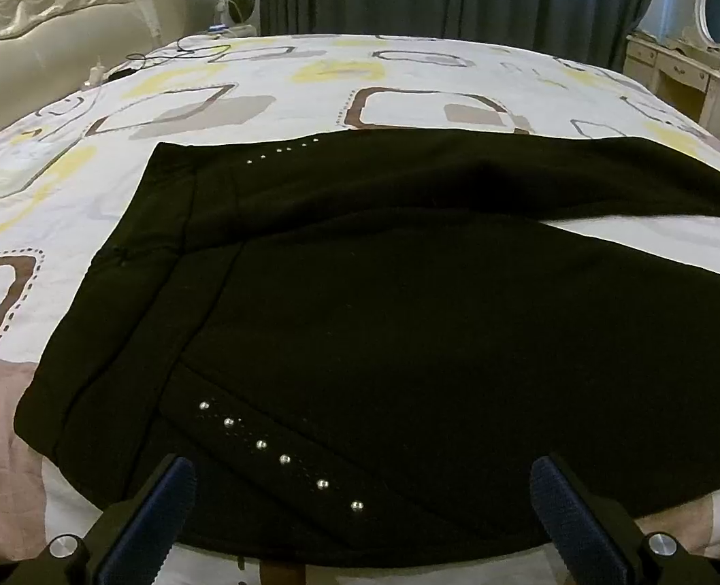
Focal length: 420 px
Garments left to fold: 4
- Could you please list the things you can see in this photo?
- I can see a dark pair of pants with shiny studs, a bed with a patterned cover, a pale headboard, a cable, dark curtains, a pale piece of furniture with drawers, and two gripper fingers.
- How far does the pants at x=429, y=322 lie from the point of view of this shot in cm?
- Depth: 21.5 centimetres.
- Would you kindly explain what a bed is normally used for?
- A bed is normally used for sleeping or resting.
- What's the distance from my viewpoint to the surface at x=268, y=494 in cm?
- It's roughly 14.3 centimetres from the lens.
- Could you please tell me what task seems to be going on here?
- The gripper seems to be getting ready to handle or fold a garment laid out on a bed.
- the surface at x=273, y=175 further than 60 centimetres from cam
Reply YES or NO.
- NO.
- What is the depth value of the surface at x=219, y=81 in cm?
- Depth: 75.2 centimetres.
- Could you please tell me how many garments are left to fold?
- There are 4 garments left to fold.
